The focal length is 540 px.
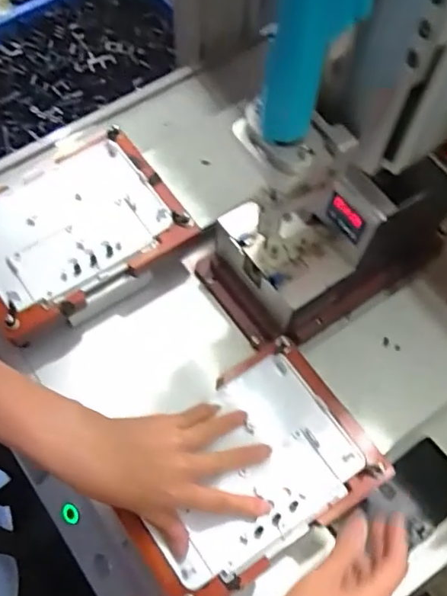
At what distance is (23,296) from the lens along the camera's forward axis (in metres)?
0.519

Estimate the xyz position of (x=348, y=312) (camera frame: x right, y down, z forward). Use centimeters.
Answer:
(13.2, 1.8, 58.6)

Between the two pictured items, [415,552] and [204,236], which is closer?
[415,552]

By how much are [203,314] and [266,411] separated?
6.10 inches

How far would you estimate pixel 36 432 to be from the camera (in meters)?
0.369

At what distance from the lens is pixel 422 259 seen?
2.012 feet

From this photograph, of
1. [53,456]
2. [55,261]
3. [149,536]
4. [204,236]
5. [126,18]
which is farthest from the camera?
[126,18]

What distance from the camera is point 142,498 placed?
387mm

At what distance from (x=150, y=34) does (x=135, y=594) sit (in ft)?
2.629

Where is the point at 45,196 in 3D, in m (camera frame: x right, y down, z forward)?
(-0.183, -0.100, 0.575)

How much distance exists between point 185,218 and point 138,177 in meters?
0.072

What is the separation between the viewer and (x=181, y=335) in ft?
1.914

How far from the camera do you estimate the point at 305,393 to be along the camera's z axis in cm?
48.5

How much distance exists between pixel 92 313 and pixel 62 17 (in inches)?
21.80

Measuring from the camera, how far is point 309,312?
53.1 centimetres

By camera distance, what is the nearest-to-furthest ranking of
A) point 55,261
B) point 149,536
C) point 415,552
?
point 149,536 → point 415,552 → point 55,261

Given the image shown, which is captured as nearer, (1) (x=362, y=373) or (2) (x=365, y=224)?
(2) (x=365, y=224)

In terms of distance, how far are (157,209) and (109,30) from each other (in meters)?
0.461

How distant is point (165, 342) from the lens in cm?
58.0

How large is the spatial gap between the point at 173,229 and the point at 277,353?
168 mm

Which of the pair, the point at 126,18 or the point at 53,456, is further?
the point at 126,18

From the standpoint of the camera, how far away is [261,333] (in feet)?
1.855

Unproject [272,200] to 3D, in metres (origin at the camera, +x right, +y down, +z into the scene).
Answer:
(0.039, -0.074, 0.456)
